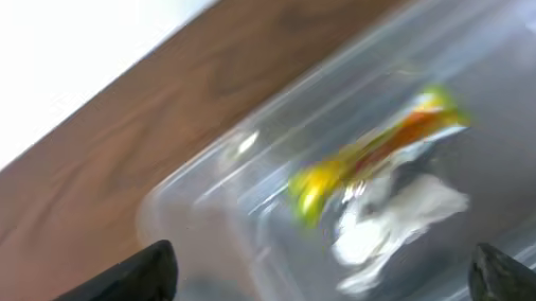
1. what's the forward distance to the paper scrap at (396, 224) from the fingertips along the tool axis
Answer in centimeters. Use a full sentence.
The approach-axis offset between the TCP and the paper scrap at (396, 224) is 11.2 centimeters.
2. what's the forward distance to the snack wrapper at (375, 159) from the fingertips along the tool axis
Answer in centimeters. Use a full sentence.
The approach-axis offset between the TCP and the snack wrapper at (375, 159) is 14.3 centimeters.
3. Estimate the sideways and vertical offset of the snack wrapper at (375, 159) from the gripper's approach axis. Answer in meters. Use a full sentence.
In the end effector's frame, pointing the fingers straight at the snack wrapper at (375, 159) calls for a shift of 0.039 meters right and 0.036 meters down.
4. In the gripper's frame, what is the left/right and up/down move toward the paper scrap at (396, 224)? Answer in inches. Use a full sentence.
To center the paper scrap at (396, 224) on the tool axis, the gripper moves 2.0 inches right and 2.7 inches down.
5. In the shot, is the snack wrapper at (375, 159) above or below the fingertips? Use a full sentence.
The snack wrapper at (375, 159) appears above the fingertips in the shot.
